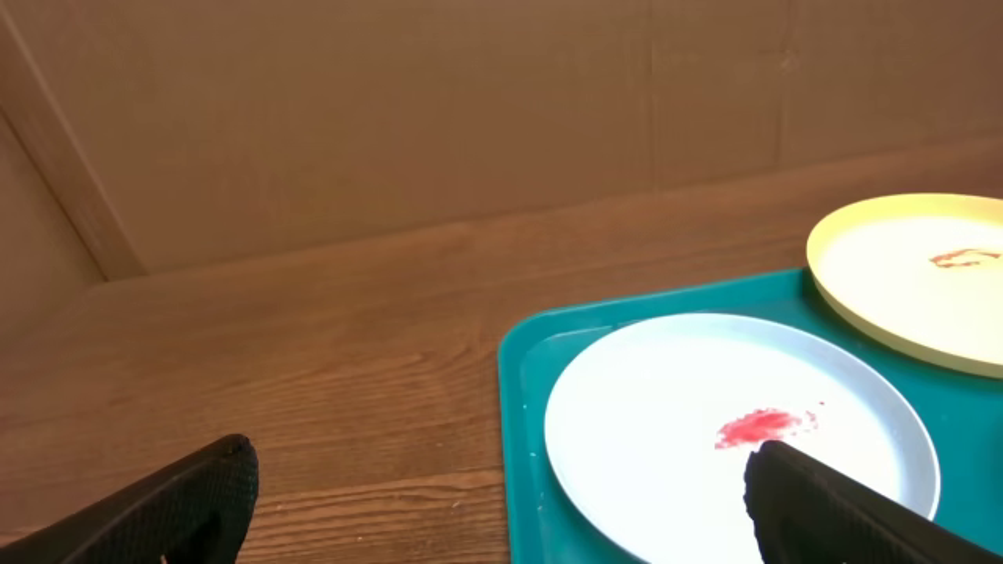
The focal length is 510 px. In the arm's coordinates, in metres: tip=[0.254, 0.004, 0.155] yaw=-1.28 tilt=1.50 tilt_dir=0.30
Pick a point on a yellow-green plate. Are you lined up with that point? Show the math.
Yellow-green plate: pixel (903, 249)
Going straight down, the gripper lands: below the picture
Error right in the picture ≈ 0.281 m
Error up in the picture ≈ 0.272 m
Picture right, in the arm's axes = (cos(yaw), sin(yaw)) = (cos(-1.28), sin(-1.28)) = (0.287, -0.958)
Picture up, in the arm's axes = (-sin(yaw), cos(yaw)) = (0.958, 0.287)
Move = error right · picture right + error up · picture up = 0.281 · (0.287, -0.958) + 0.272 · (0.958, 0.287) = (0.341, -0.191) m
New position = tip + move = (0.254, 0.004) + (0.341, -0.191) = (0.595, -0.187) m
Length of the move = √(0.341² + (-0.191)²) = 0.391 m
Lined up (within 0.02 m)? 0.391 ≥ 0.02, so no
